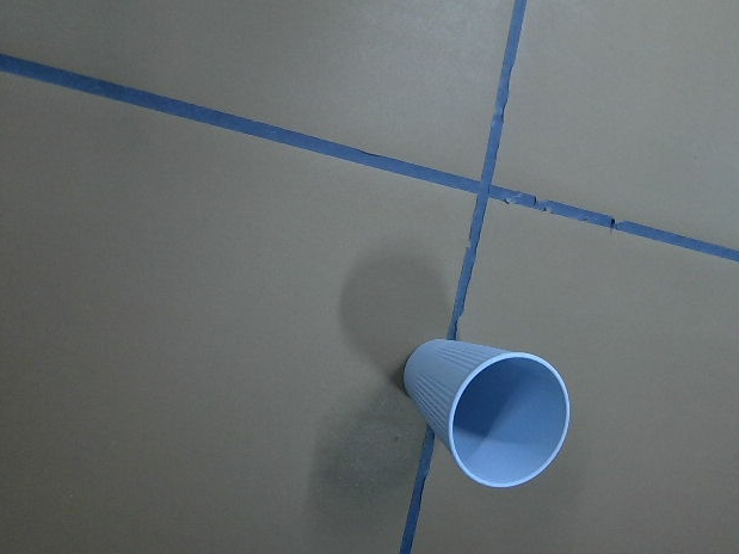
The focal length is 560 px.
**Question:** Quick one: depth of the surface at column 365, row 530 in inches?
**Answer:** 16.9

**Question:** Calculate the distance from the surface at column 104, row 413 to the surface at column 365, row 530. I need it in inches.
**Answer:** 8.3

**Question:** Estimate how far from the lens the surface at column 281, row 135 is. I need it in inches.
**Answer:** 14.9

**Question:** Which one is closer up, the surface at column 565, row 414 or the surface at column 531, row 316?
**Answer:** surface at column 565, row 414

**Question:** Estimate how far from the lens the surface at column 685, row 454 is. I need it in inches.
**Answer:** 20.7

**Question:** Depth to the surface at column 297, row 512, please. I need it in inches.
**Answer:** 16.1

**Question:** Need depth of the surface at column 104, row 413 from the camera. I need it in inches.
**Answer:** 14.2

